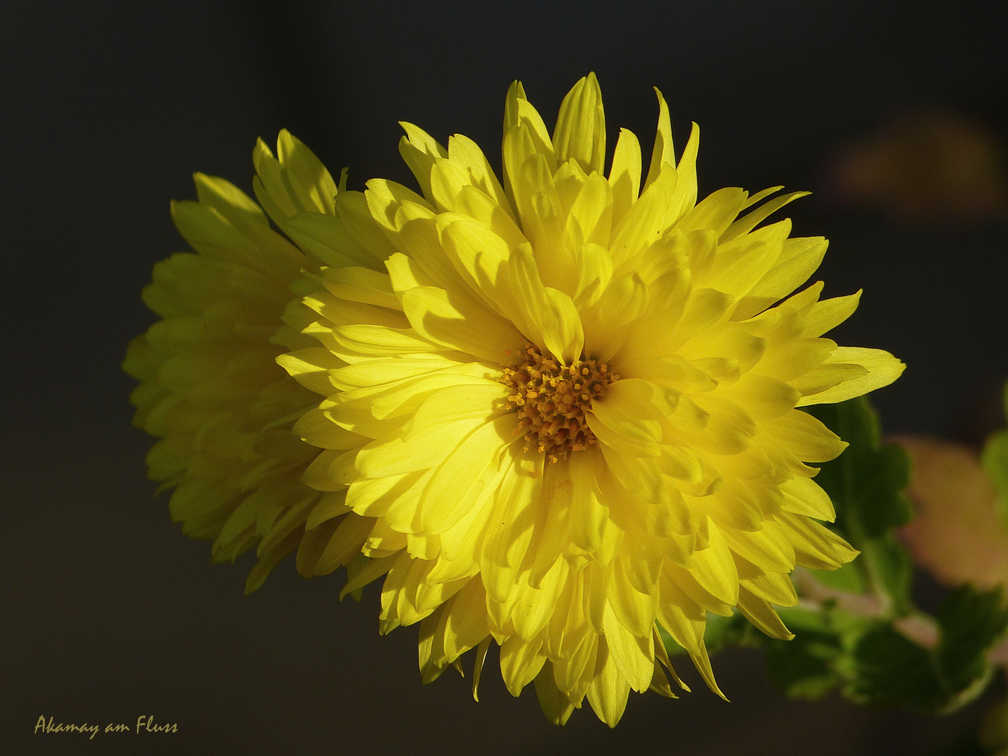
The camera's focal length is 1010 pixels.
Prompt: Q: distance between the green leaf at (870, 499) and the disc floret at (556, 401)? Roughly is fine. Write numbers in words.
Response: Five centimetres

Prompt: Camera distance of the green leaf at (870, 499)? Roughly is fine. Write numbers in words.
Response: Twelve centimetres

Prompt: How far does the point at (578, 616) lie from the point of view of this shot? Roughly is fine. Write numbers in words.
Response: Nine centimetres

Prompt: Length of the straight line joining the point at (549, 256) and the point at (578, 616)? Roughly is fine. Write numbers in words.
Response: Three centimetres

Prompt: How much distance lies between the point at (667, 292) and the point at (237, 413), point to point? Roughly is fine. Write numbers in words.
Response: Four centimetres

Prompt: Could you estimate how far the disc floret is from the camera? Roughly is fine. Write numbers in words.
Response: Nine centimetres

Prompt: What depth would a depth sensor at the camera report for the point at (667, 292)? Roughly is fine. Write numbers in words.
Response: Eight centimetres

